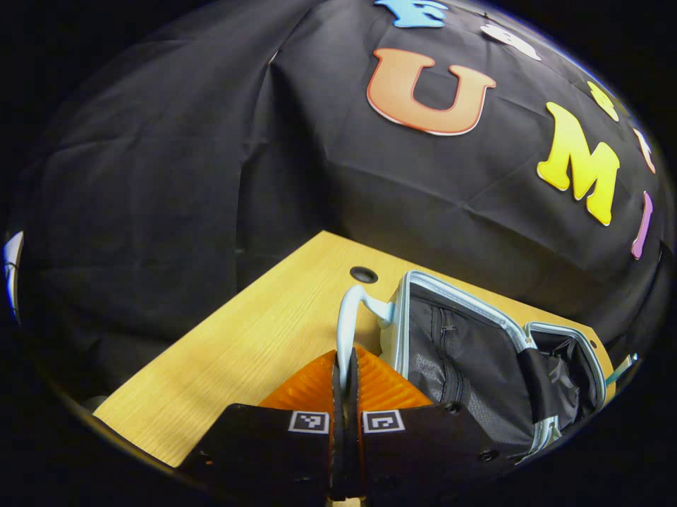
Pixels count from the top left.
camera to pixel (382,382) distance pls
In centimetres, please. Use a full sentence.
Seen from the camera, pixel (382,382) lies at a depth of 9.3 cm.
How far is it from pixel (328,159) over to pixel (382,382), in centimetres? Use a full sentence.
A string stretched from pixel (328,159) to pixel (382,382) would measure 48.1 cm.
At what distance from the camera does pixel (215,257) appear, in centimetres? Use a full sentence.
The distance between the lens and pixel (215,257) is 52.1 cm.
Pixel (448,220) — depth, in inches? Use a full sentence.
The range from the camera to pixel (448,220) is 17.4 in.
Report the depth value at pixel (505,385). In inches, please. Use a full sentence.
Pixel (505,385) sits 6.0 in from the camera.
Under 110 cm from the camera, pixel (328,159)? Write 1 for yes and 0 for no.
1
